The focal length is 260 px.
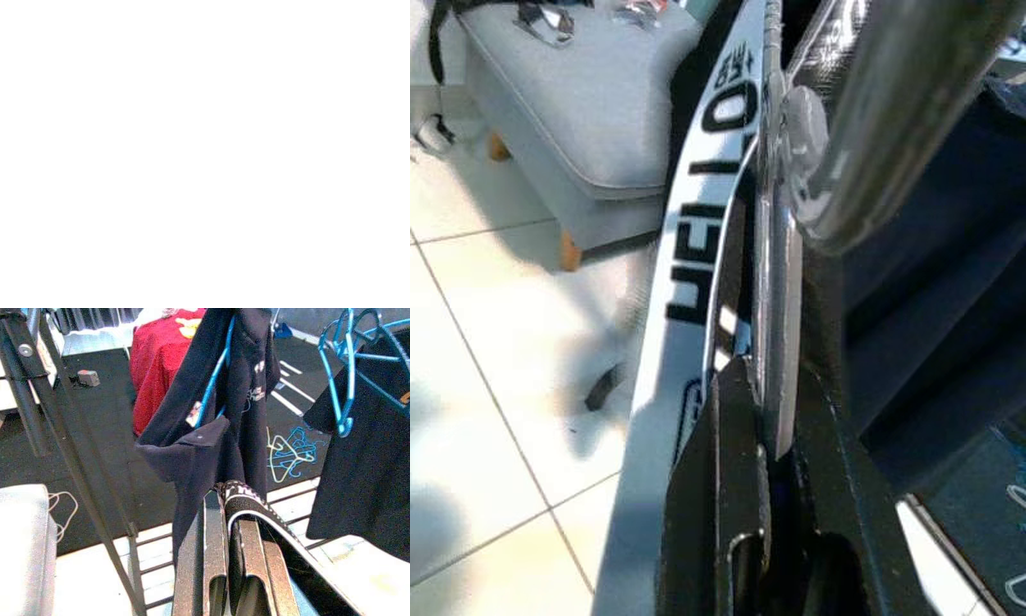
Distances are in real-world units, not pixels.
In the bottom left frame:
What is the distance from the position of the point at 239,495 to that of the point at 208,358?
0.917 ft

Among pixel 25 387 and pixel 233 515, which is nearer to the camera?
pixel 233 515

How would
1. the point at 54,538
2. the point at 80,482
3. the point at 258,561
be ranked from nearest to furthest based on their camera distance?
the point at 258,561, the point at 80,482, the point at 54,538

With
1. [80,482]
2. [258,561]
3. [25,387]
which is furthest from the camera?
[80,482]

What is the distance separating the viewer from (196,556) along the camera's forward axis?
2.57 inches

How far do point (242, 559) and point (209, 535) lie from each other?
1.0 centimetres

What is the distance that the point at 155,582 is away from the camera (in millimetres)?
955

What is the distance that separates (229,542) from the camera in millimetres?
71

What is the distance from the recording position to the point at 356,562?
0.978 meters

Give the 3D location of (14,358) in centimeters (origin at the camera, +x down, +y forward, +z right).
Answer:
(-10.1, 25.5, -18.9)

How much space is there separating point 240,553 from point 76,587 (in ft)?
3.572

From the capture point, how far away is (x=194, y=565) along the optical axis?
64 mm

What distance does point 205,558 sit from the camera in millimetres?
64

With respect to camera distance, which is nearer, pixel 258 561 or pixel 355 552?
pixel 258 561

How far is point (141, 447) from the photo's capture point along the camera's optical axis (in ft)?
1.145

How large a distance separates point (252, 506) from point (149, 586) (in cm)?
99.6

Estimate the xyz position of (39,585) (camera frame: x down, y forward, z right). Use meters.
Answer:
(0.302, 0.638, -0.412)

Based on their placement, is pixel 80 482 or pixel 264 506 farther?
pixel 80 482

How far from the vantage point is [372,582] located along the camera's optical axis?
92.3cm

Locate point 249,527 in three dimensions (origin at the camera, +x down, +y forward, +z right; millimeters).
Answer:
(18, 71, 11)

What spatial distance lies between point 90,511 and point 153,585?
24.76 inches

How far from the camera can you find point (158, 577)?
3.181 ft

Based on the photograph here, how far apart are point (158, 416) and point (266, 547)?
32.8 cm
